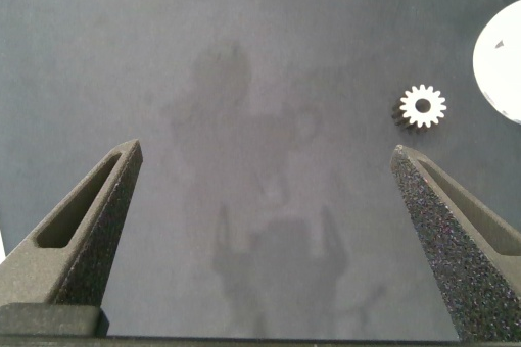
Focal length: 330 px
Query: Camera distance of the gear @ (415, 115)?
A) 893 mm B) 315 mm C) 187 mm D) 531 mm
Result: B)
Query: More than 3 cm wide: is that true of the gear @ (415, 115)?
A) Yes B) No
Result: A)
